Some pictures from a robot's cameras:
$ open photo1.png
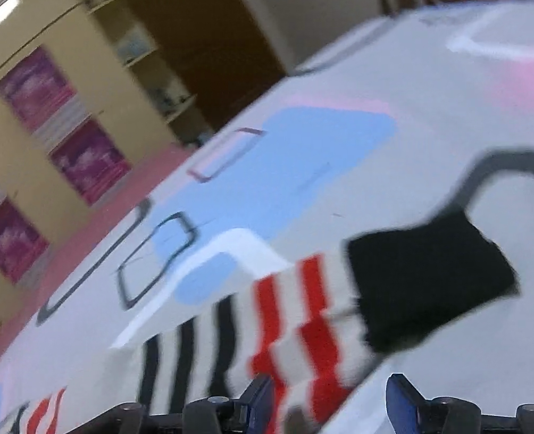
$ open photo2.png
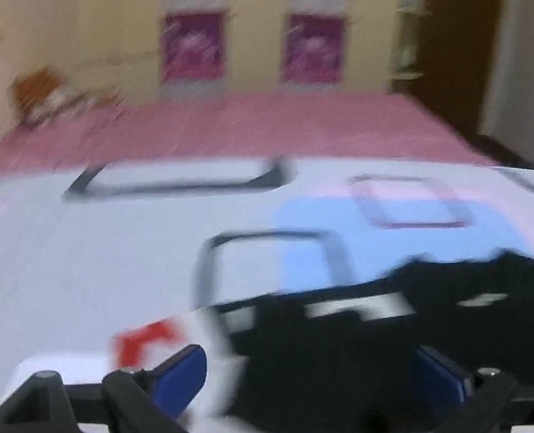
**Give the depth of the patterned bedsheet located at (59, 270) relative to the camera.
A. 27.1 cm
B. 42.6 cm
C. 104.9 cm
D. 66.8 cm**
A

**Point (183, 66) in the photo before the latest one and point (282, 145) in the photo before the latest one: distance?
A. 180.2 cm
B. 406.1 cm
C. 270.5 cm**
C

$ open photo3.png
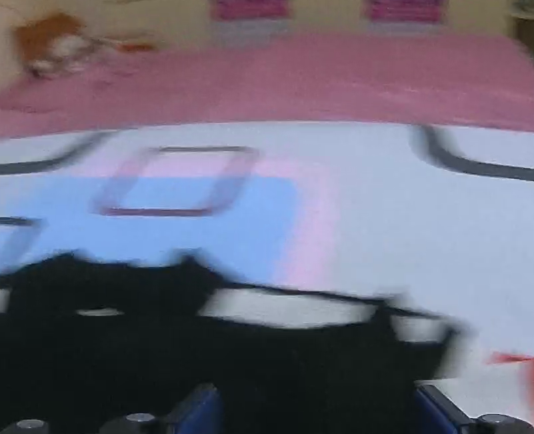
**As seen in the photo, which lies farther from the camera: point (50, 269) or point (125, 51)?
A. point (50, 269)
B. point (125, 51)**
B

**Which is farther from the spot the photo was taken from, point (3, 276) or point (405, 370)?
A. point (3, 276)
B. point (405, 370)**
A

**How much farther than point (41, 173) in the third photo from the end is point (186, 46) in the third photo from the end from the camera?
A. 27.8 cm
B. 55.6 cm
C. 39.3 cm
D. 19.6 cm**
B

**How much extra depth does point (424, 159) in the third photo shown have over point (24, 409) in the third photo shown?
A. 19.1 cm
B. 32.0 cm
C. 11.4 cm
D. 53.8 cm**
A

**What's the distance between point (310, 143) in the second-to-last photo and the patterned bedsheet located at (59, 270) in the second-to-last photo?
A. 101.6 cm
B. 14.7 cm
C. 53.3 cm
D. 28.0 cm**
A

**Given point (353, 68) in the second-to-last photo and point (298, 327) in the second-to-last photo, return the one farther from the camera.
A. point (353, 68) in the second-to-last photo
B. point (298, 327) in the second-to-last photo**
A

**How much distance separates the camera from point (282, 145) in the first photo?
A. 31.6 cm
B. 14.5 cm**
A

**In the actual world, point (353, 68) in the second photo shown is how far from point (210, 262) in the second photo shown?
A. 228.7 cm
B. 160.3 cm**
A

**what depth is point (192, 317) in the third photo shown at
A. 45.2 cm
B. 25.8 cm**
B

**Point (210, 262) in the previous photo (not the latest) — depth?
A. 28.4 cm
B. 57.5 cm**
A

